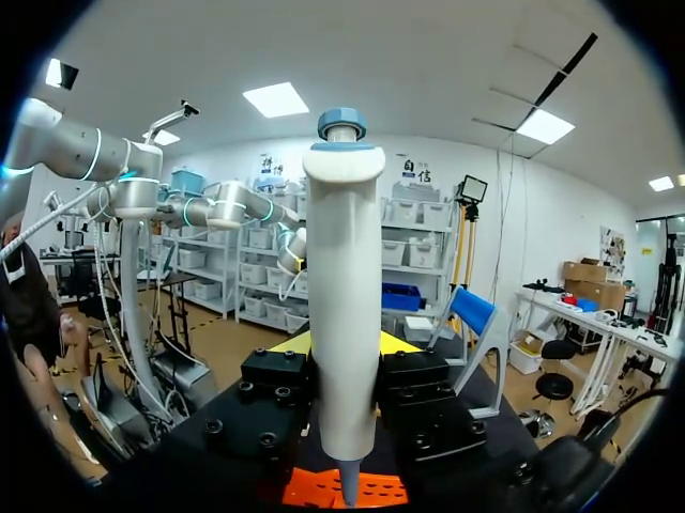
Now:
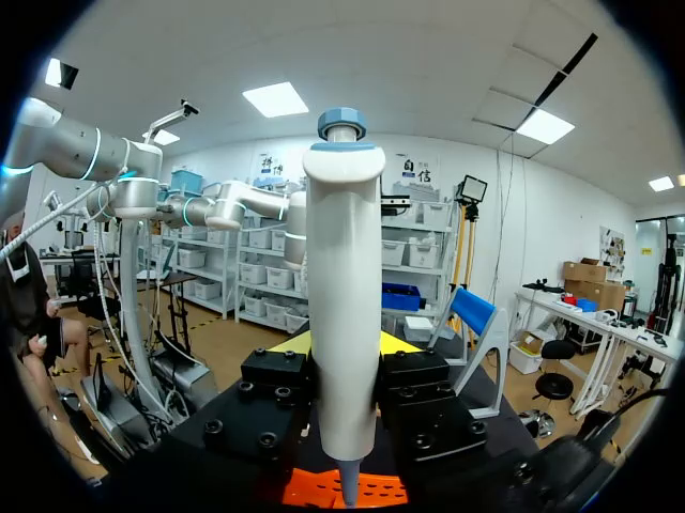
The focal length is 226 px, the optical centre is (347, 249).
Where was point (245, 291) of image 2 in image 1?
[245, 291]
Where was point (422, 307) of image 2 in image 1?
[422, 307]
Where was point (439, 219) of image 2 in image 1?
[439, 219]
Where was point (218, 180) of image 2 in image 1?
[219, 180]
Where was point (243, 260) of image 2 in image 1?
[243, 260]
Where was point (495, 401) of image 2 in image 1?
[494, 401]
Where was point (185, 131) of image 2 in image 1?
[186, 132]
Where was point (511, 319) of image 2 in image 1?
[511, 318]
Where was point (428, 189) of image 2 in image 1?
[428, 189]
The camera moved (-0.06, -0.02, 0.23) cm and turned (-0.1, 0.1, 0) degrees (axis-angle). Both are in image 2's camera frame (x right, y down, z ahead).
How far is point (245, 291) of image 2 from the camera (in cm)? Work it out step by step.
In image 1: (245, 291)
Lens distortion: too large to triangulate
Depth: about 278.6 cm
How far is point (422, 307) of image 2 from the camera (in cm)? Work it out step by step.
In image 1: (422, 307)
Lens distortion: small
Without the rotation = (422, 307) rotated by (0.1, -0.1, 0) degrees = (422, 307)
Shift in x = 422 - 422 = 0 px, too small to triangulate
Depth: about 214.8 cm
